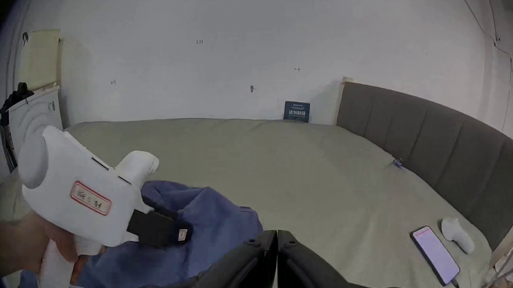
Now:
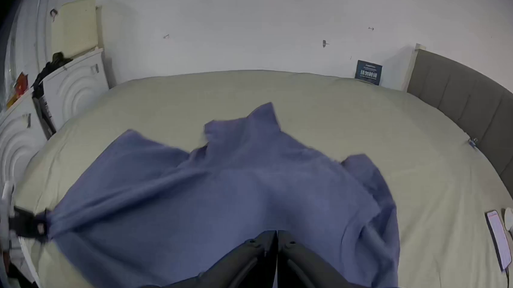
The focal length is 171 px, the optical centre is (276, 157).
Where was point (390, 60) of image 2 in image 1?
[318, 97]
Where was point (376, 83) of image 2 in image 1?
[306, 121]
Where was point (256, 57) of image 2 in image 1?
[190, 105]
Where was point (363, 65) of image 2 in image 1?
[291, 106]
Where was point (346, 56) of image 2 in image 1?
[273, 98]
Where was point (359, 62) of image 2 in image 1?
[287, 103]
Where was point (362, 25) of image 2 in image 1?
[288, 67]
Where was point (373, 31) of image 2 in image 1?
[299, 71]
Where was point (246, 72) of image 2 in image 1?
[180, 120]
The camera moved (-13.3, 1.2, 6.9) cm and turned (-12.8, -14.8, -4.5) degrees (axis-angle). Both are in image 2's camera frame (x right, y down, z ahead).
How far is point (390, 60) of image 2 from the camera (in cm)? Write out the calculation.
In image 1: (318, 97)
Lens distortion: too large to triangulate
Estimated depth ≈ 80.0 cm
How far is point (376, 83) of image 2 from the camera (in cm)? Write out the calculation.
In image 1: (306, 121)
Lens distortion: too large to triangulate
Estimated depth ≈ 90.7 cm
